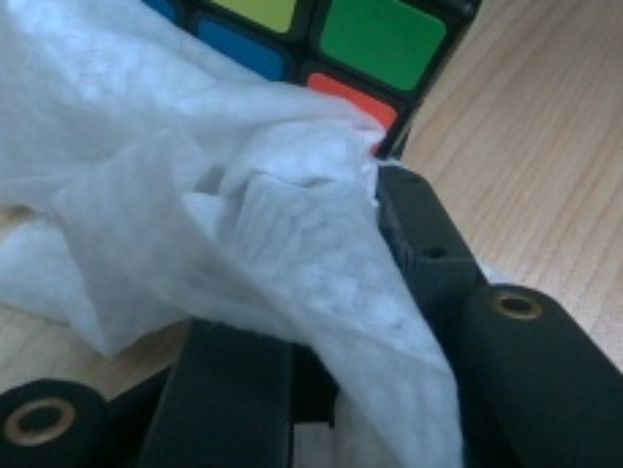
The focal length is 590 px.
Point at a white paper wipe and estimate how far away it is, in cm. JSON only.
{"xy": [189, 170], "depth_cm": 7.8}
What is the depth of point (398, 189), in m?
0.087
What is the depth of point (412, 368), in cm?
6.1
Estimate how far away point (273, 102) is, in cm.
8.1
